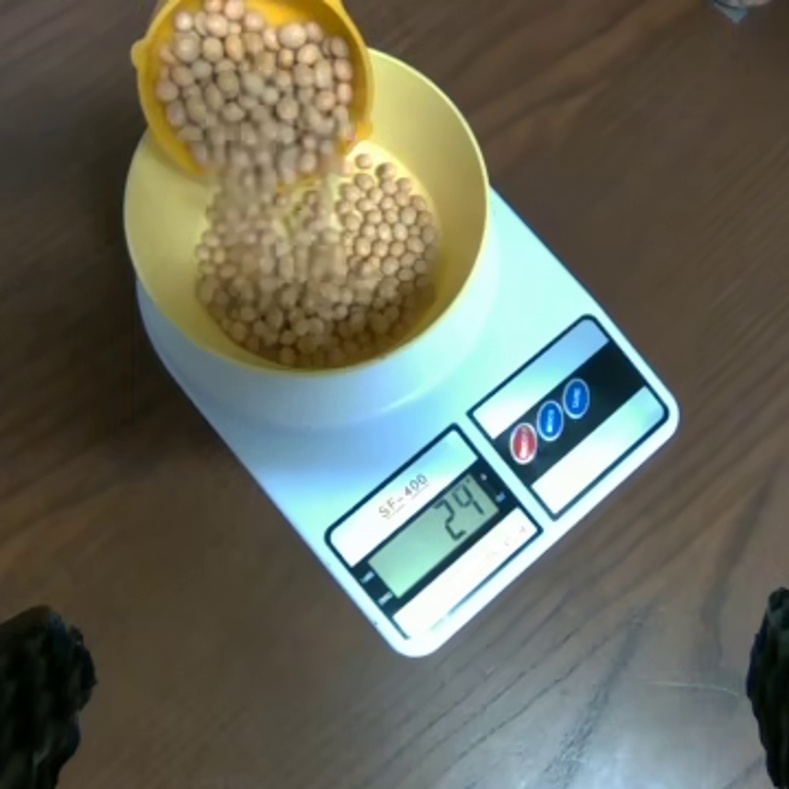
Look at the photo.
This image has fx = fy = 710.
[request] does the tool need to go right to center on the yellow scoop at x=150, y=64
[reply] no
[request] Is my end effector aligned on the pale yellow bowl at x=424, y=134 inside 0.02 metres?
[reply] no
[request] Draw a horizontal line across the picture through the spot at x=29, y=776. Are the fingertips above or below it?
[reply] above
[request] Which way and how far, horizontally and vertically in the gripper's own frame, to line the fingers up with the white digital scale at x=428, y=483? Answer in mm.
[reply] right: 3 millimetres, down: 81 millimetres
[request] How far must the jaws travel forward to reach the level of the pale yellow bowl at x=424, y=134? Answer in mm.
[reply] 202 millimetres
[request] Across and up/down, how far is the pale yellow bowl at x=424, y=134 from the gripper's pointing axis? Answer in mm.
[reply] right: 1 millimetre, up: 43 millimetres
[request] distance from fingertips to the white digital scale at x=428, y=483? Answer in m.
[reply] 0.183 metres
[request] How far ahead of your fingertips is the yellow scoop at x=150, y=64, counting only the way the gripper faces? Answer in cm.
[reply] 14.5 centimetres
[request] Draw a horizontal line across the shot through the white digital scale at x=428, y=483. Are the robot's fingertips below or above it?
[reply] below
